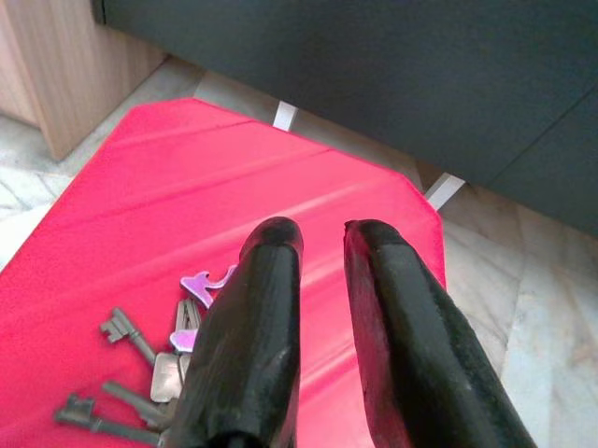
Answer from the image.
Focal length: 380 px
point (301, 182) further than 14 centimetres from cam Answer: Yes.
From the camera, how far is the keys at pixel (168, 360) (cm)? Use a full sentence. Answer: The distance between the lens and the keys at pixel (168, 360) is 18.1 centimetres.
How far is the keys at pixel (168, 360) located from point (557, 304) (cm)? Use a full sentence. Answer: The distance of the keys at pixel (168, 360) from point (557, 304) is about 101.1 centimetres.
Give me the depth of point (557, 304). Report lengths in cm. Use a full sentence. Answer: The camera is separated from point (557, 304) by 90.7 centimetres.
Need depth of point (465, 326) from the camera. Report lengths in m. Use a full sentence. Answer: Measured from the camera, point (465, 326) is 0.062 metres away.
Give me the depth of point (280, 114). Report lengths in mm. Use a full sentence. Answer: The estimated depth of point (280, 114) from the camera is 811 millimetres.
